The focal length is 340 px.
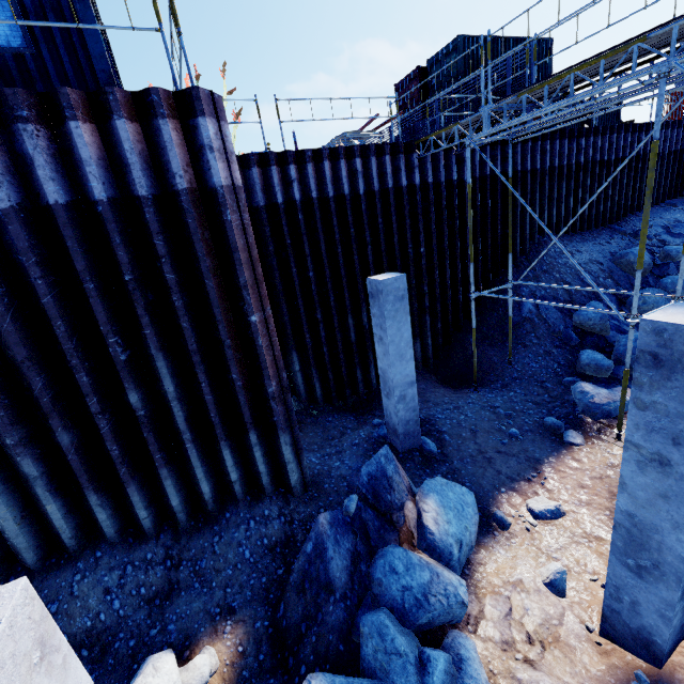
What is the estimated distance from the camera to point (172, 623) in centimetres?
514

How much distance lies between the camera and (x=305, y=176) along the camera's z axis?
9383 mm

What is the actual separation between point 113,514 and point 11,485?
142 centimetres

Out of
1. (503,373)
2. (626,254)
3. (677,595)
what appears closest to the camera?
(677,595)

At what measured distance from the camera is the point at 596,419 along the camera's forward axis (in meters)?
8.00

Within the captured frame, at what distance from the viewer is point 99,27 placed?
435 cm

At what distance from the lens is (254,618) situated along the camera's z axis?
5.16 meters

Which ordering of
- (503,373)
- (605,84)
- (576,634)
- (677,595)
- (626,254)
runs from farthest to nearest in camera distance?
(626,254)
(503,373)
(605,84)
(576,634)
(677,595)

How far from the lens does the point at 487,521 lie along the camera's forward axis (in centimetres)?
638

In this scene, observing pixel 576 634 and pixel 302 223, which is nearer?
pixel 576 634

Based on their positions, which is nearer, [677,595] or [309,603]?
[677,595]

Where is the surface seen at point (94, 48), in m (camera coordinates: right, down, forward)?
(-4.26, -5.05, 5.89)

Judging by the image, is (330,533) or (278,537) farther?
(278,537)

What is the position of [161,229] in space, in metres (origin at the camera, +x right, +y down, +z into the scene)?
(-2.54, -1.59, 4.83)

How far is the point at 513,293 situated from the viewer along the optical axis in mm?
12797

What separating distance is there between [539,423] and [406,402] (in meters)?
3.66

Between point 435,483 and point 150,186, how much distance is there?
6.54m

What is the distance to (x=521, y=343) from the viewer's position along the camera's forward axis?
11781mm

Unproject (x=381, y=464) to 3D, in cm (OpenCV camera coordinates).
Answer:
(66, 207, 578)

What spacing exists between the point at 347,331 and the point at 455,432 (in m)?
4.41

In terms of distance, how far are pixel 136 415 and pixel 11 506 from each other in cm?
201

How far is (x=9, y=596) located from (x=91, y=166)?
4767mm

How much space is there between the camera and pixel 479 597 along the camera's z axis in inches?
197
